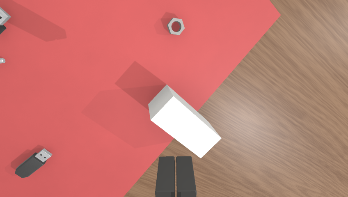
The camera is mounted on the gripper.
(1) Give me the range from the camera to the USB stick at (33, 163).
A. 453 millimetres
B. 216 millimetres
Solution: B.
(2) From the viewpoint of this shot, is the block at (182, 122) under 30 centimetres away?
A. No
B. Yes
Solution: B.
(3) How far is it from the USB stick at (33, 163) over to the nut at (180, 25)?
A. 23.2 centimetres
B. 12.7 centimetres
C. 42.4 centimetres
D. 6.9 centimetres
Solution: A.
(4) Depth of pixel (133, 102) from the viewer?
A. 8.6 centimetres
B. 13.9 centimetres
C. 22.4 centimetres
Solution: C.
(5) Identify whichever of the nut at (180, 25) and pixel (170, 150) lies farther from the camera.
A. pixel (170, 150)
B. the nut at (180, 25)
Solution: A.
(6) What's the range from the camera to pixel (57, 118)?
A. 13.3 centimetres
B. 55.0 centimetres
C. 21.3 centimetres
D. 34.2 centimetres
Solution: C.
